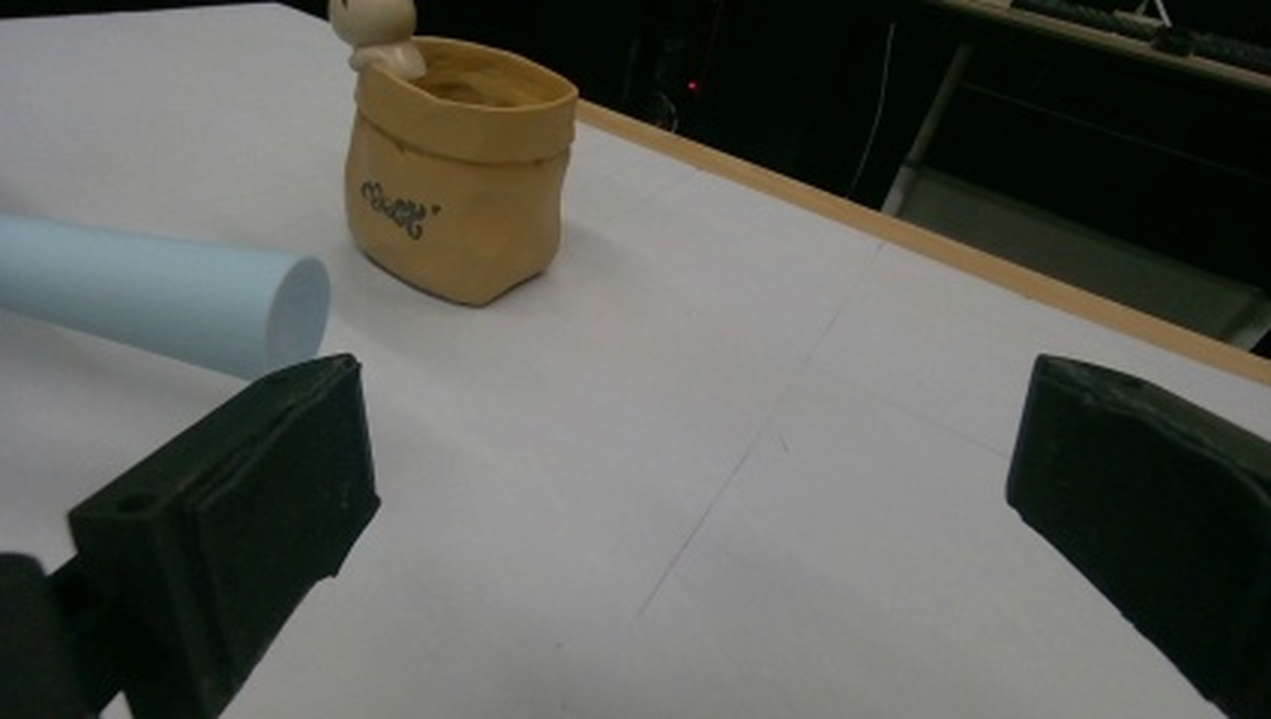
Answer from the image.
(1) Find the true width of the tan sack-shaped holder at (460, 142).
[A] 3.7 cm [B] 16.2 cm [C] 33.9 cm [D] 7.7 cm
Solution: [D]
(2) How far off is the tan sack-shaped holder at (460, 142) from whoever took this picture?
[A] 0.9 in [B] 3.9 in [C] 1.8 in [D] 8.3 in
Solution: [D]
